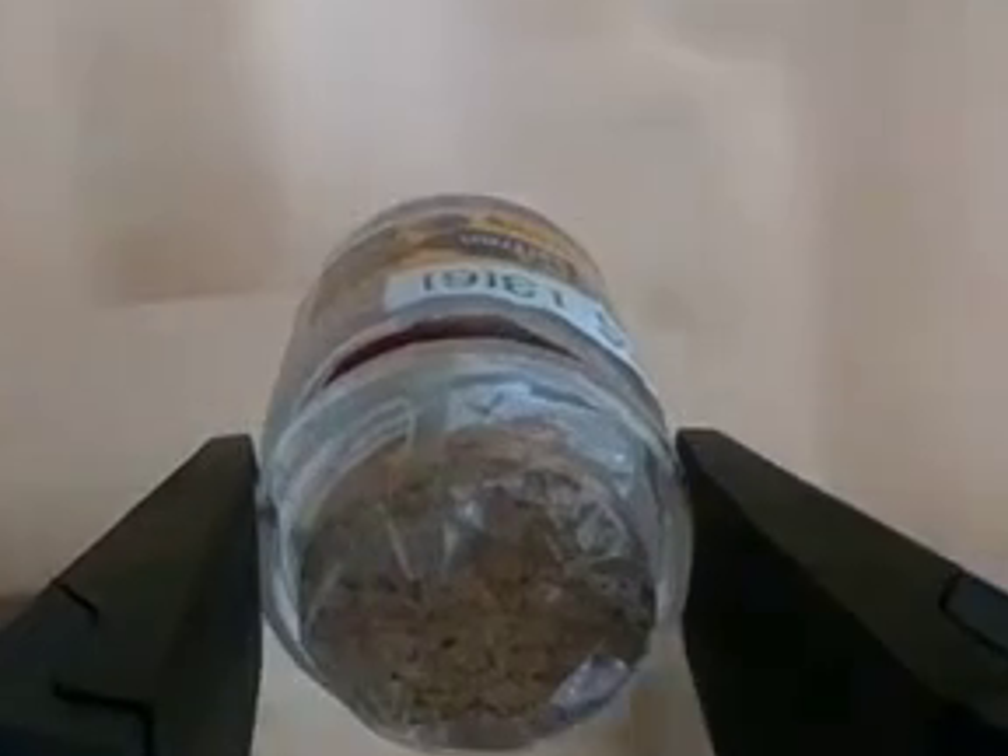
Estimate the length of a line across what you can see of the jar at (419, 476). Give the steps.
Physical size: about 3.6 cm
Edge pixels: (260, 476), (680, 476)
Size in the image = 680 - 260 = 420 px
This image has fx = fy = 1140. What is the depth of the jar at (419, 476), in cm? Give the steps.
Distance from the camera = focal length * physical size / size in the image = 1140 * 3.6 / 420 = 9.8 cm
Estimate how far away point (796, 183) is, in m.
0.305
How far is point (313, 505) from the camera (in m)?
0.095
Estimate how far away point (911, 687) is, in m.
0.064
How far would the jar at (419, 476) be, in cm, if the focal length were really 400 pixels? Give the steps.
Distance from the camera = focal length * physical size / size in the image = 400 * 3.6 / 420 = 3.4 cm
